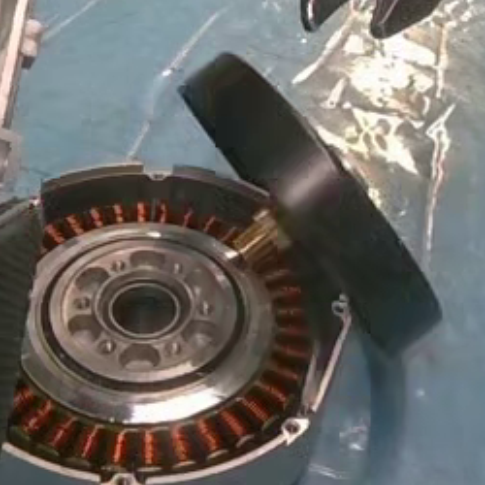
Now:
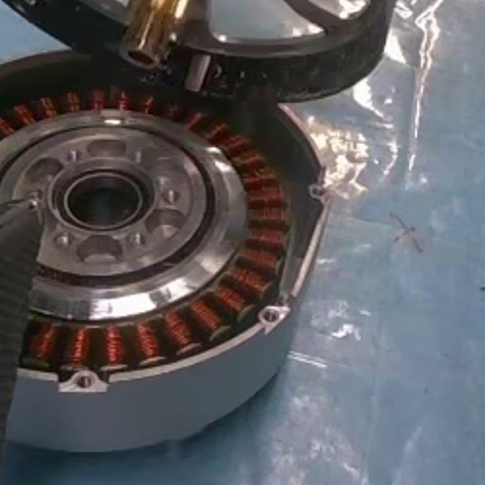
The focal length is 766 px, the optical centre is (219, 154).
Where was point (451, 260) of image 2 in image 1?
[464, 374]
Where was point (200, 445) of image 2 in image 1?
out of view
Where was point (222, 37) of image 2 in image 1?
moved
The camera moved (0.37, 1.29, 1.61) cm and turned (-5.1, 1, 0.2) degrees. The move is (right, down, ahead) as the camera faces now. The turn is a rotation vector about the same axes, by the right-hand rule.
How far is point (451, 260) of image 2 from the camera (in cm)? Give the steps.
Match in image 1: (464, 374)
Lens distortion: small
Corrected for the turn = (464, 374) rotated by (5.1, -1, -0.2) degrees = (445, 300)
Parallax in y = 300 - 260 = 40 px
Pixels from centre = 300 - 154 = 146 px
Depth = (focal length · move down - pixels from centre · move ahead) / parallax = (766 · 1.29 - 146 · 1.61) / 40 = (988.14 - 235.06) / 40 = 753.08 / 40 = 18.8 cm
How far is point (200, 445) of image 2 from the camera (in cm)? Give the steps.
Match in image 1: out of view, so can't triangulate
Depth ≈ 14.8 cm
